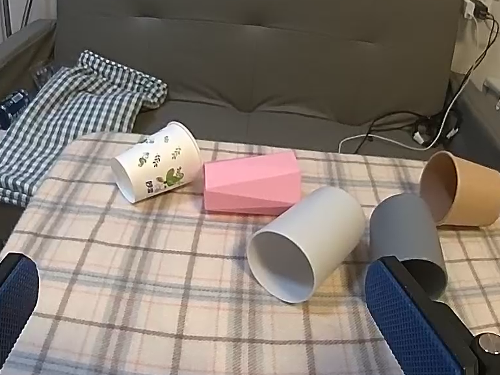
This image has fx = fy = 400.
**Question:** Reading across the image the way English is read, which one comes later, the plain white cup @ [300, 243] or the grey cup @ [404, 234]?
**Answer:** the grey cup

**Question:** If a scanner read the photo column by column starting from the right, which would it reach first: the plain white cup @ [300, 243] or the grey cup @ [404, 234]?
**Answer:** the grey cup

